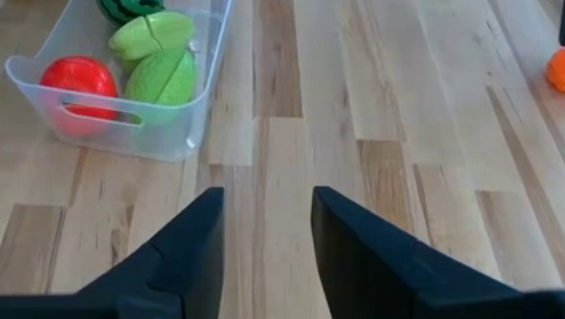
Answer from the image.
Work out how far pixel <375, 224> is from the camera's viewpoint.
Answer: Approximately 8.5 cm.
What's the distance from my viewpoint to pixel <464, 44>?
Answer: I'd estimate 45.7 cm.
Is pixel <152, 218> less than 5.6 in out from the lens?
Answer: no
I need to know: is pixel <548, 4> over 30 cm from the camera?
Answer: yes
